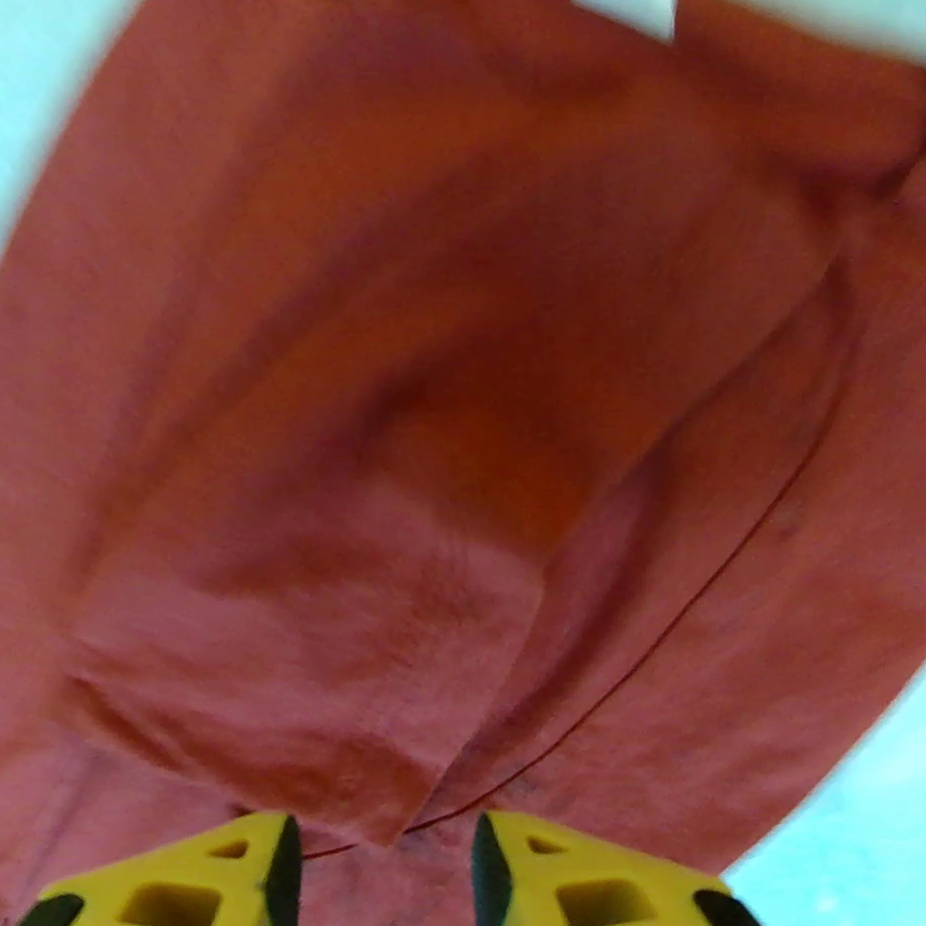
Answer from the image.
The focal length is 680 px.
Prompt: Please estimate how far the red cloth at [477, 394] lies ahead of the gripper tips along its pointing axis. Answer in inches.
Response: 3.2 inches

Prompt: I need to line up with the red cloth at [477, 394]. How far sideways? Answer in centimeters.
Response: right 2.2 centimeters

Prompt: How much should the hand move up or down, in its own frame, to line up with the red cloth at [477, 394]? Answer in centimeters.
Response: up 3.4 centimeters

